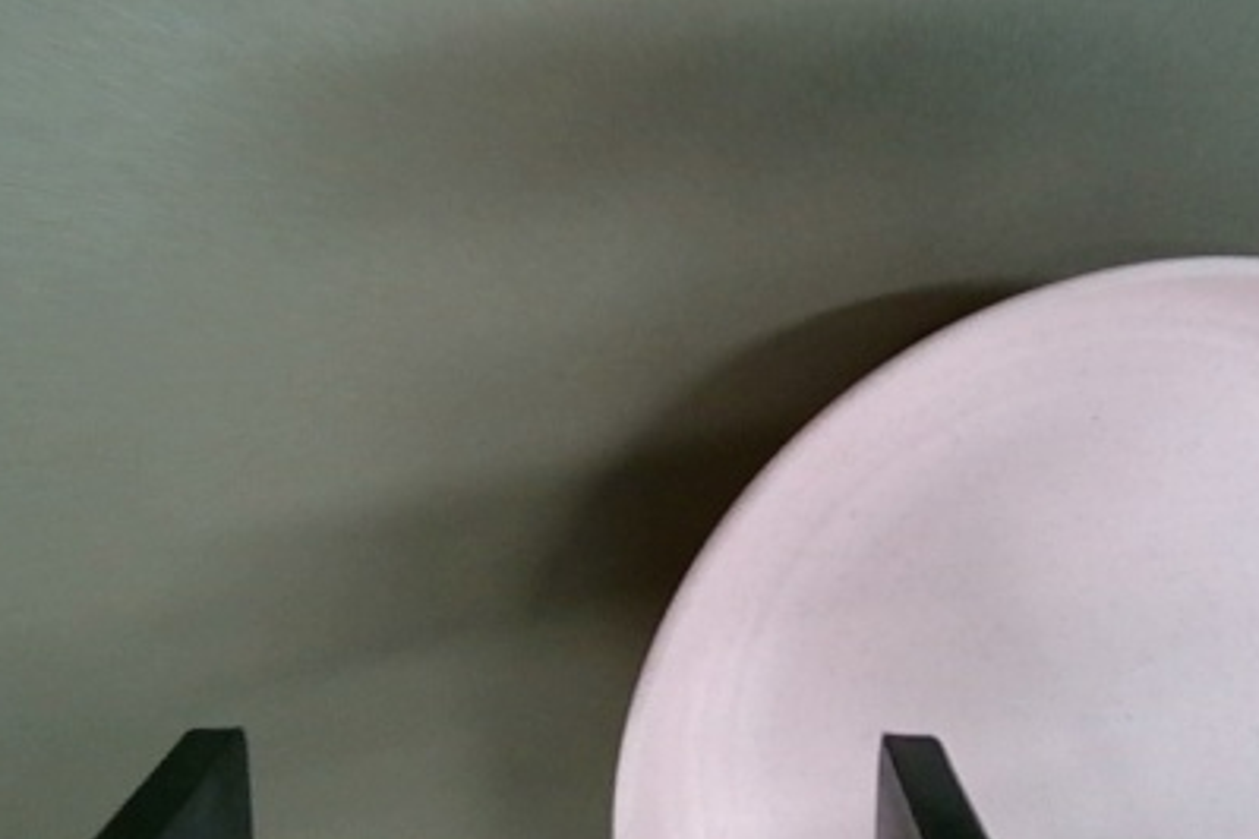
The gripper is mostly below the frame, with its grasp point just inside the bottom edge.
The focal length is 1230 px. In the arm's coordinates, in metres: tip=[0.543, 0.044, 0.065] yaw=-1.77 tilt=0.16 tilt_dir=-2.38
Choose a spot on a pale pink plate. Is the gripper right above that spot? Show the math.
Pale pink plate: at (1131, 641)
Going straight down, the gripper lands at: (533, 617)
Offset right in the picture: about 0.120 m
Offset up in the picture: about -0.012 m
Picture right, in the arm's axes = (cos(yaw), sin(yaw)) = (cos(-1.77), sin(-1.77)) = (-0.198, -0.980)
Picture up, in the arm's axes = (-sin(yaw), cos(yaw)) = (0.980, -0.198)
Move = offset right * picture right + offset up * picture up = 0.120 * (-0.198, -0.980) + (-0.012) * (0.980, -0.198) = (-0.036, -0.115) m
New position = tip + move = (0.543, 0.044) + (-0.036, -0.115) = (0.507, -0.071) m
Distance to move = sqrt((-0.036)^2 + (-0.115)^2) = 0.121 m
Lined up (within 0.02 m)? 0.121 >= 0.02, so no
